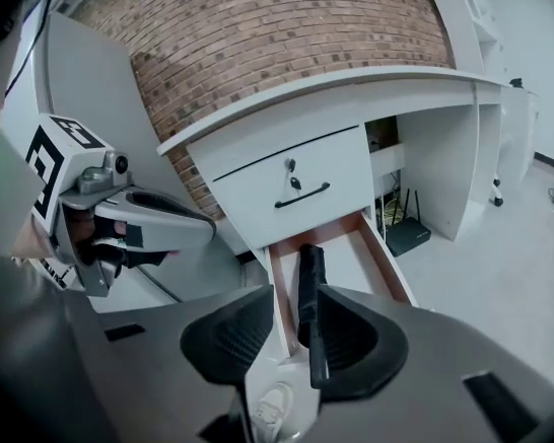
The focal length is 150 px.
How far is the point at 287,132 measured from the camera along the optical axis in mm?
238

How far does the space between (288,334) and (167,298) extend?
0.41 metres

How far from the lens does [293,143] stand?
0.814 feet

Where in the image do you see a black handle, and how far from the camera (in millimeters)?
(301, 195), 300 millimeters

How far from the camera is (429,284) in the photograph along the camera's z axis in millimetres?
462

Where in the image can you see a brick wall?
[274,33]

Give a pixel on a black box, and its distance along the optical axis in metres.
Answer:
[414, 234], 0.615 metres

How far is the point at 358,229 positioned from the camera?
1.480 feet

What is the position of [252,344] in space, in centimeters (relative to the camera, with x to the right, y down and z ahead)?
(-1.8, 7.9, 8.5)

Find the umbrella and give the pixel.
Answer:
[309, 296]

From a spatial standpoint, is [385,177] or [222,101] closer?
[222,101]

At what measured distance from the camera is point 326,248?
1.541 feet

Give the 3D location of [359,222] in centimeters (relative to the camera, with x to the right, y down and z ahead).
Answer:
(24.7, 0.6, 41.6)

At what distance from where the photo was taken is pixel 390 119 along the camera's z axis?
0.60 metres

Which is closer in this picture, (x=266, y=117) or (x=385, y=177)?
(x=266, y=117)

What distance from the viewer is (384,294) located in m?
0.34

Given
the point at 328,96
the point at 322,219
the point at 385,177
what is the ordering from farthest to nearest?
the point at 385,177, the point at 322,219, the point at 328,96

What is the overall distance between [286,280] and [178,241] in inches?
15.28

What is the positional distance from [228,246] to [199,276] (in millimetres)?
356

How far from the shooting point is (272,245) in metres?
0.45

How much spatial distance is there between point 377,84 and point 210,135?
0.33 metres
